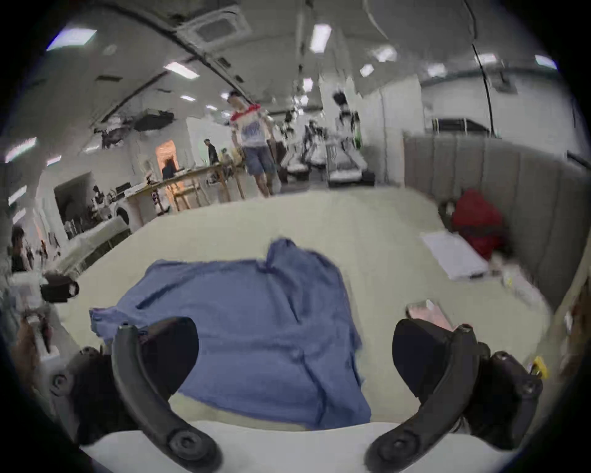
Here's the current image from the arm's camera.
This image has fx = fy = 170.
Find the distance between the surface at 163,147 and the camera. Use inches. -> approx. 213.9 inches
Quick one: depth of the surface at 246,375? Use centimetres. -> approx. 20.5 centimetres
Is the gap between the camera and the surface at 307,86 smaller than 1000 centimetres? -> yes
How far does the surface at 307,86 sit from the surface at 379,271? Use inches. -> approx. 302.8 inches
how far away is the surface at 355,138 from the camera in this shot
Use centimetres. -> approx. 219.9 centimetres
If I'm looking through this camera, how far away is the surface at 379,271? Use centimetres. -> approx. 37.9 centimetres
